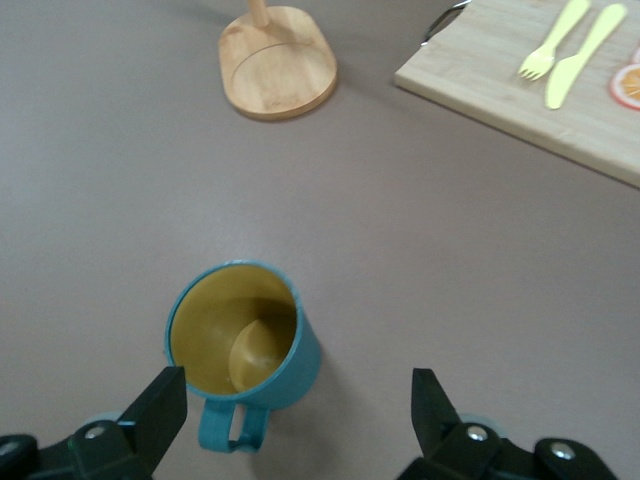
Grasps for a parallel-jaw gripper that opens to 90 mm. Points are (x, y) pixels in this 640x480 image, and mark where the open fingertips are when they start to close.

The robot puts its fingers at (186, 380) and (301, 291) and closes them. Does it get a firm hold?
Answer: Yes

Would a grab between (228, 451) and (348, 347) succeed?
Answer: No

